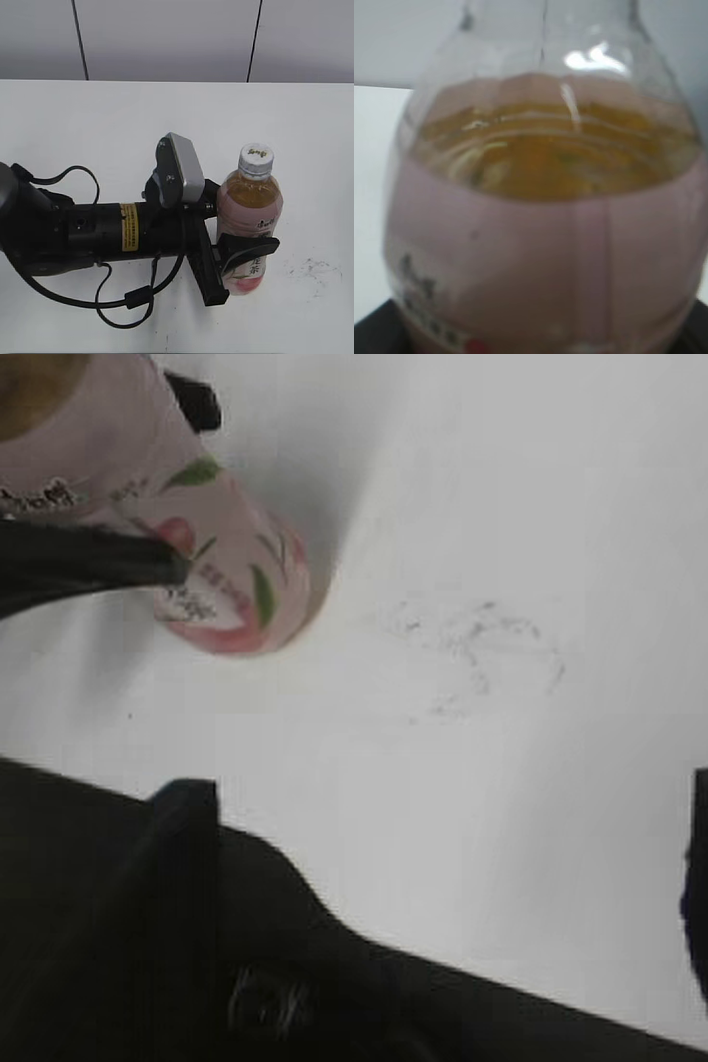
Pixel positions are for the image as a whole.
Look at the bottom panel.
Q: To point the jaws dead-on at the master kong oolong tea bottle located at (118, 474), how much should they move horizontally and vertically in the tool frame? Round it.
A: Left 4 in and up 0 in.
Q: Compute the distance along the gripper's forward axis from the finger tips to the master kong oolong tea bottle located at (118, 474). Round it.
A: Approx. 7 in.
